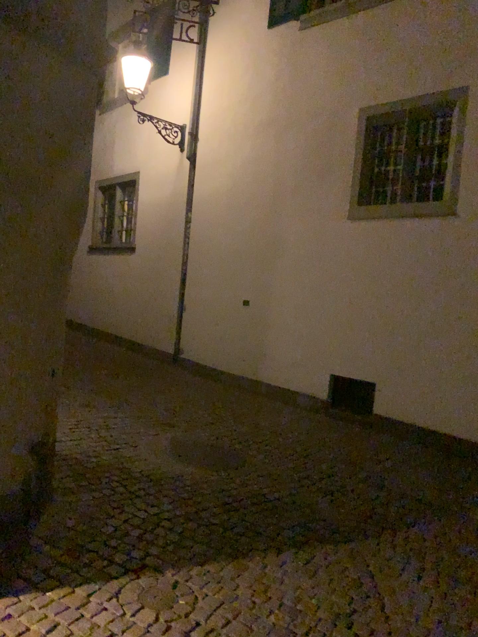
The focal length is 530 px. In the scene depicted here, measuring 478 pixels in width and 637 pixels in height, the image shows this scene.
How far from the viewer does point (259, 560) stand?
3.05 metres

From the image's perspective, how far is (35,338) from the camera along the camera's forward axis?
315 centimetres

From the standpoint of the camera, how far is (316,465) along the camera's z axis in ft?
15.6

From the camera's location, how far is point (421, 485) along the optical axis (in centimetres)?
444

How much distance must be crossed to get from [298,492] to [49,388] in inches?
81.3

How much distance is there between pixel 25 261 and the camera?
3043mm

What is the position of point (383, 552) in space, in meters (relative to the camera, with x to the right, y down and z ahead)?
(0.91, 1.51, 3.32)

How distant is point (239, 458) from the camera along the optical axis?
4766mm

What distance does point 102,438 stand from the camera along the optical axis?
4660mm

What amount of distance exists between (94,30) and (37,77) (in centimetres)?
62

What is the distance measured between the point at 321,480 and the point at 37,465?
231cm

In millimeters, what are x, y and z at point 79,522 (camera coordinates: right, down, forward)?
(-957, 1275, 3197)

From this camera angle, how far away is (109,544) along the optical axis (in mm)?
2998

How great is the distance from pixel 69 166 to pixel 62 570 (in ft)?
7.45

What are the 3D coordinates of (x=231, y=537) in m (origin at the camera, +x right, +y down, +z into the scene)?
(-0.04, 1.40, 3.27)

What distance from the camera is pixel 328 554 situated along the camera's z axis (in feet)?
10.5

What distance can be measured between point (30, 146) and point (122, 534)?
7.55 feet
